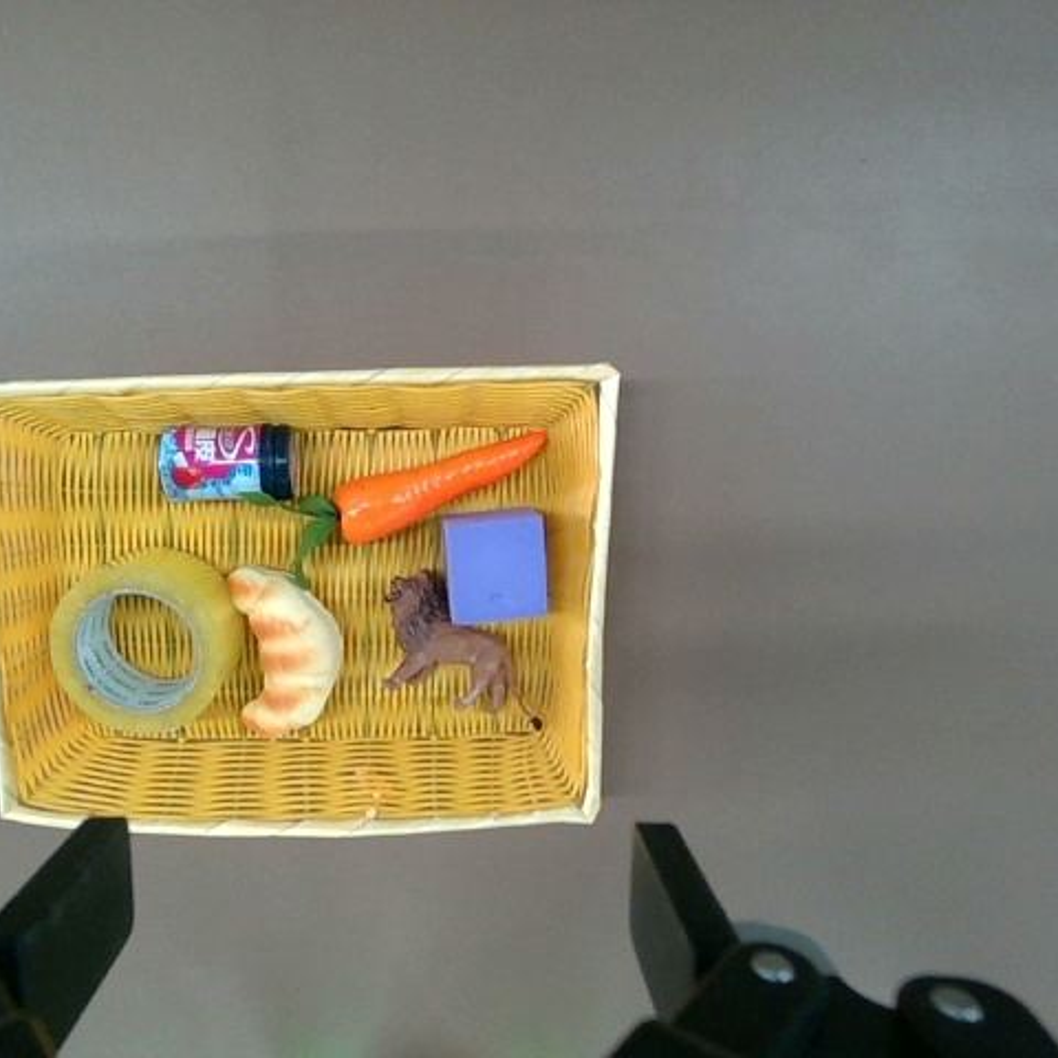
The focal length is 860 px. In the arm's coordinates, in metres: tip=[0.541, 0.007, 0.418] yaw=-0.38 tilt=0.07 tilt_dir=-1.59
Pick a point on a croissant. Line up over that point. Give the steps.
Croissant: at (300, 640)
Where the gripper would land: (408, 520)
Gap right in the image ≈ -0.069 m
Gap up in the image ≈ -0.075 m
Image right, in the arm's axes = (cos(yaw), sin(yaw)) = (cos(-0.38), sin(-0.38)) = (0.929, -0.371)
Image up, in the arm's axes = (-sin(yaw), cos(yaw)) = (0.371, 0.929)
Move = gap right · image right + gap up · image up = -0.069 · (0.929, -0.371) + (-0.075) · (0.371, 0.929) = (-0.092, -0.044) m
New position = tip + move = (0.541, 0.007) + (-0.092, -0.044) = (0.449, -0.037) m
Distance to move = √((-0.092)² + (-0.044)²) = 0.102 m
Already lined up (within 0.02 m)? 0.102 ≥ 0.02, so no
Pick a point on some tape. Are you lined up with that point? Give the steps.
Tape: at (128, 699)
Where the gripper would land: (408, 520)
Gap right in the image ≈ -0.183 m
Gap up in the image ≈ -0.114 m
Image right, in the arm's axes = (cos(yaw), sin(yaw)) = (cos(-0.38), sin(-0.38)) = (0.929, -0.371)
Image up, in the arm's axes = (-sin(yaw), cos(yaw)) = (0.371, 0.929)
Move = gap right · image right + gap up · image up = -0.183 · (0.929, -0.371) + (-0.114) · (0.371, 0.929) = (-0.212, -0.038) m
New position = tip + move = (0.541, 0.007) + (-0.212, -0.038) = (0.329, -0.031) m
Distance to move = √((-0.212)² + (-0.038)²) = 0.215 m
Lined up (within 0.02 m)? 0.215 ≥ 0.02, so no
